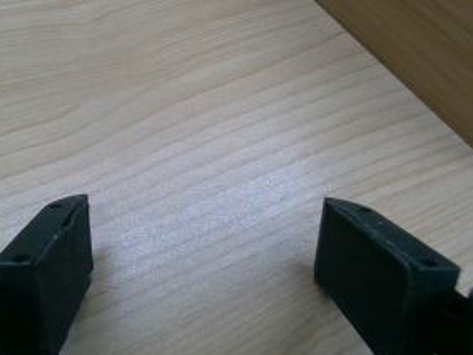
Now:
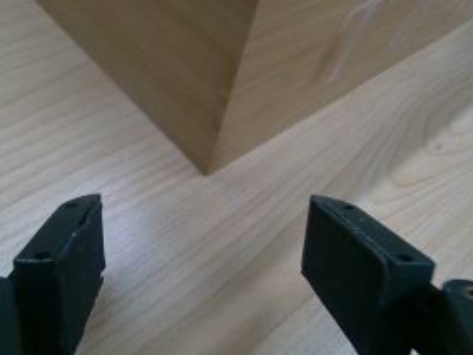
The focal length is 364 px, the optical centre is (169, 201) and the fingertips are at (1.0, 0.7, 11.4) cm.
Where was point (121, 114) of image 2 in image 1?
[384, 89]
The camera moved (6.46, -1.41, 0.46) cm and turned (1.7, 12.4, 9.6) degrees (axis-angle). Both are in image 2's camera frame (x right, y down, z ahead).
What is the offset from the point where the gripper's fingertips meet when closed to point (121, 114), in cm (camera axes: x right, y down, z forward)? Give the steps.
Same point in image 1: (384, 89)
Lens distortion: small
With the camera's turn undone = (384, 89) rotated by (-1.7, -12.4, -9.6) degrees = (269, 85)
Disparity in x = 269 − 121 = 148 px
Pixels from centre = 269 − 169 = 100 px
Depth = (focal length × move right − pixels from centre × move ahead) / disparity = (364 × 6.46 − 100 × 0.46) / 148 = (2351.44 − 46) / 148 = 2305.44 / 148 = 15.6 cm
Right of the camera = (x − centre x) × depth / focal length = (121 − 169) × 15.6 / 364 = -2.1 cm
Down from the camera = (y − centre y) × depth / focal length = (114 − 201) × 15.6 / 364 = -3.7 cm
Offset = (right, down, depth) − fingertips = (-2.1, -3.7, 15.6) − (1.0, 0.7, 11.4) = (-3.1, -4.4, 4.2) cm
Between the fingers? no
